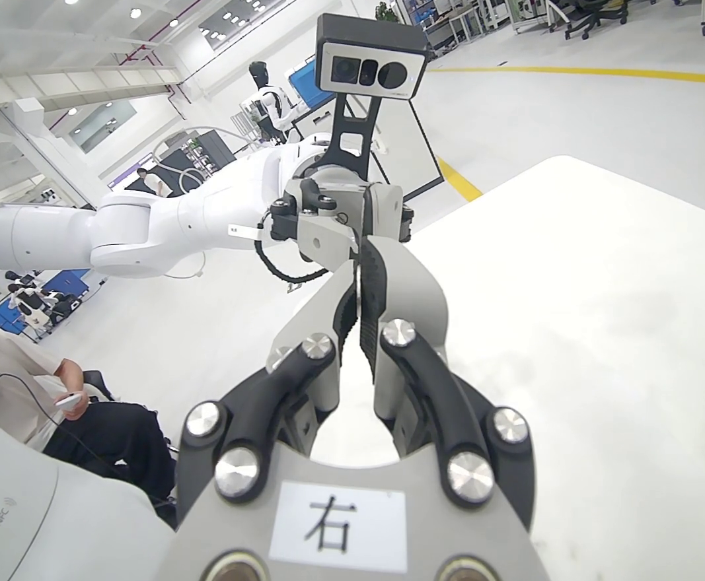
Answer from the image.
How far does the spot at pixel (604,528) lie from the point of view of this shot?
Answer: From where the picture was taken, the spot at pixel (604,528) is about 0.22 metres away.
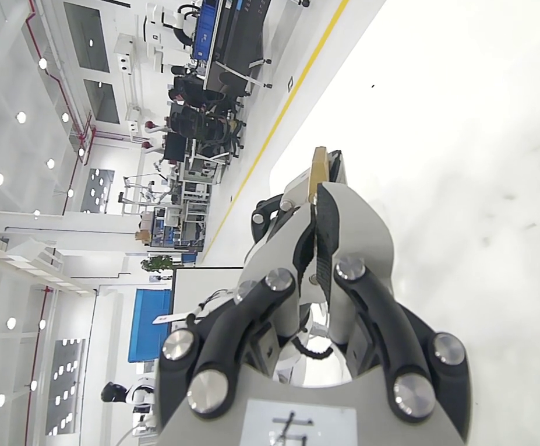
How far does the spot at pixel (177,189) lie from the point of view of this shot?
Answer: From where the picture was taken, the spot at pixel (177,189) is about 6.17 metres away.
